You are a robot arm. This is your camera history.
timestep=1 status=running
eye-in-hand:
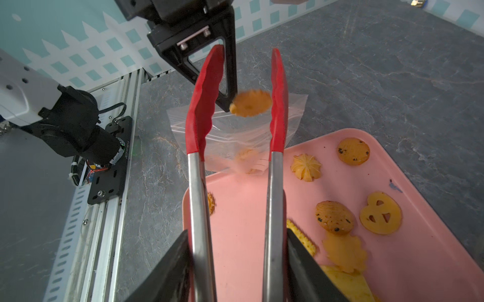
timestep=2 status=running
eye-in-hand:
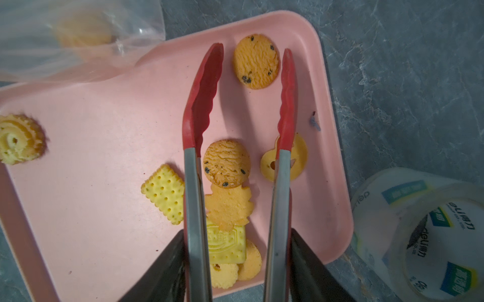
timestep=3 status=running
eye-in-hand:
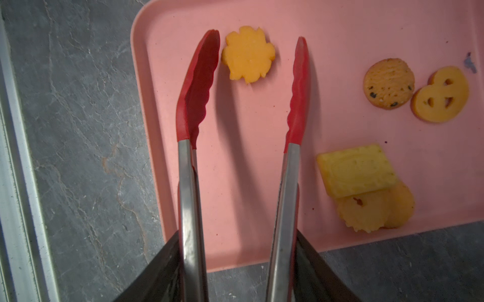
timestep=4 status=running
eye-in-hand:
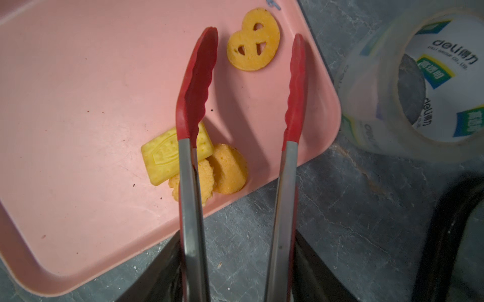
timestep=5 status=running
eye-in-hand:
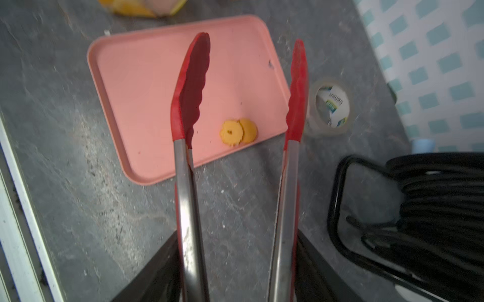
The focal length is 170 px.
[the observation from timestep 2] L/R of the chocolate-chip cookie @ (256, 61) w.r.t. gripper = right
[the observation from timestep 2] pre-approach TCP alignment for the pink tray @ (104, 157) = left by 12cm; up by 1cm
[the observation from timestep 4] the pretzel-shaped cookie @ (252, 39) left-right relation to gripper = right
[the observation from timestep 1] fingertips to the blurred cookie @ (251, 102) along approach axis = 11cm
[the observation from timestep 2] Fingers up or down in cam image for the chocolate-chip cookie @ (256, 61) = up
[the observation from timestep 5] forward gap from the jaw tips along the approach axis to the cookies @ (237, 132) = 20cm
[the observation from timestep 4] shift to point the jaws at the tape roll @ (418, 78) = right by 17cm; up by 7cm
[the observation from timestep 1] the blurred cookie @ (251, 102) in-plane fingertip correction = right by 1cm; up by 5cm
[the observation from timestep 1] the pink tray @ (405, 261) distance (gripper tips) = 21cm
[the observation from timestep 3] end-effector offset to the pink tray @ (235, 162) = left by 0cm; up by 1cm; forward by 7cm
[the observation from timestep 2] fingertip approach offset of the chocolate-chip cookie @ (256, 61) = 10cm
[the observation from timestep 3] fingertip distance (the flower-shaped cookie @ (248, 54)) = 13cm
